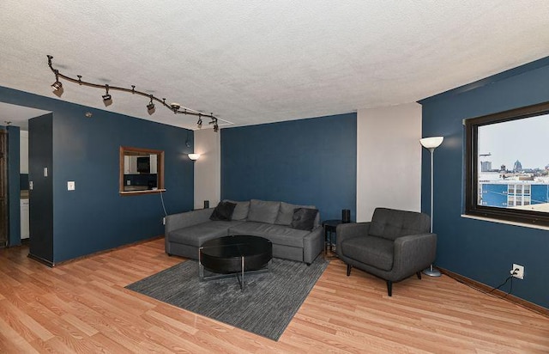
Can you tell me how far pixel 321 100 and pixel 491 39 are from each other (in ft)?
6.28

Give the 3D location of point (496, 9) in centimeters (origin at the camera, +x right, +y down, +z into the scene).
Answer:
(149, -112, 160)

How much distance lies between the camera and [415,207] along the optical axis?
3678mm

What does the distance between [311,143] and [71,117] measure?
4.01 m

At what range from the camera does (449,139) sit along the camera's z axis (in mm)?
3223

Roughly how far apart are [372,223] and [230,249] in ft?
6.79

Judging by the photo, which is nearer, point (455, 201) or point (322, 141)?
point (455, 201)

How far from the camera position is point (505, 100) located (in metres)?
2.65

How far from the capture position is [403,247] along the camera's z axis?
2586 millimetres

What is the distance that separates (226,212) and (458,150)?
383 centimetres

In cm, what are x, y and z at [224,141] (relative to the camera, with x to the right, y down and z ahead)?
(-119, -84, 561)

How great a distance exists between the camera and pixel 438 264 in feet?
11.0

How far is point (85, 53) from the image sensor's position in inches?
84.0

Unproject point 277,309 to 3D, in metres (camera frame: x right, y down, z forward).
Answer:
(0.03, 1.35, 2.41)

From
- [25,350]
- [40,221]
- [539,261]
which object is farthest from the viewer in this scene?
[40,221]

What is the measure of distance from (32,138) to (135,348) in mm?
4000

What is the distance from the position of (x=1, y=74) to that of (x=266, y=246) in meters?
3.60

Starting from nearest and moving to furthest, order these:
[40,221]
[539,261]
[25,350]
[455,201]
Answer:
[25,350] → [539,261] → [455,201] → [40,221]

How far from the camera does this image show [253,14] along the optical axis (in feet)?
5.30

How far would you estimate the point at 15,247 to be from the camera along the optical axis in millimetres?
4430

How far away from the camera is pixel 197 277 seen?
3.12m

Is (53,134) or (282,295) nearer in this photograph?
(282,295)
